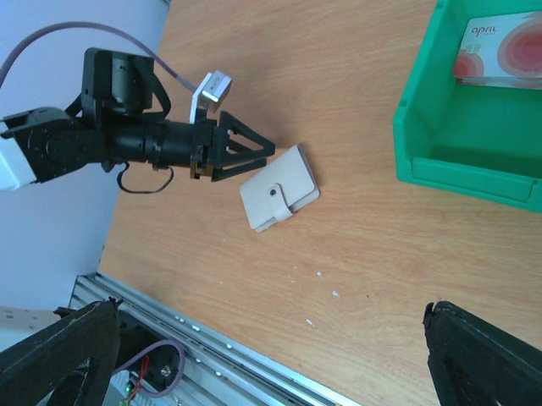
How far would the fingers have to move in a straight line to touch the green tray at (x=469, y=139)?
(A) 304 mm
(B) 177 mm
Answer: A
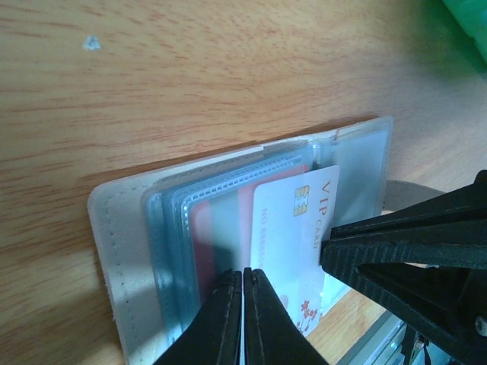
How far would the fingers have to move in a straight line to touch the white VIP card?
(A) 53 mm
(B) 22 mm
(C) 82 mm
(D) 35 mm
Answer: D
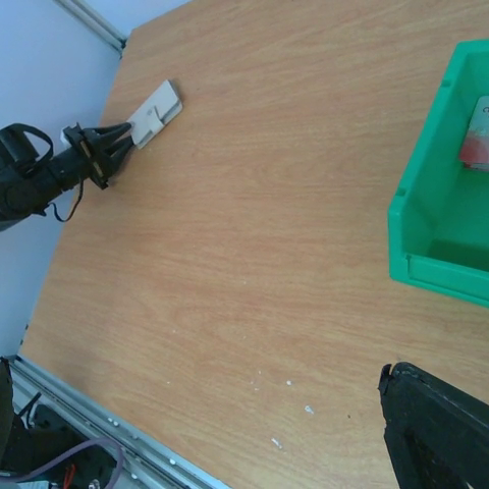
How far would the fingers have to move in a straight line to touch the green tray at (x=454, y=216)?
(A) 650 mm
(B) 164 mm
(C) 327 mm
Answer: C
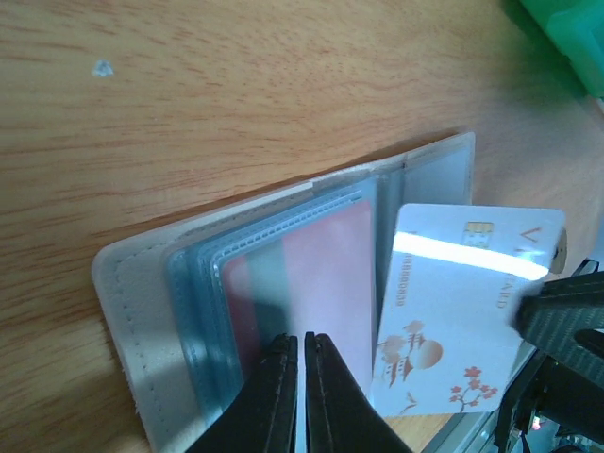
How far would the fingers have to move in a straight line to touch the white VIP card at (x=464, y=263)?
(A) 121 mm
(B) 62 mm
Answer: B
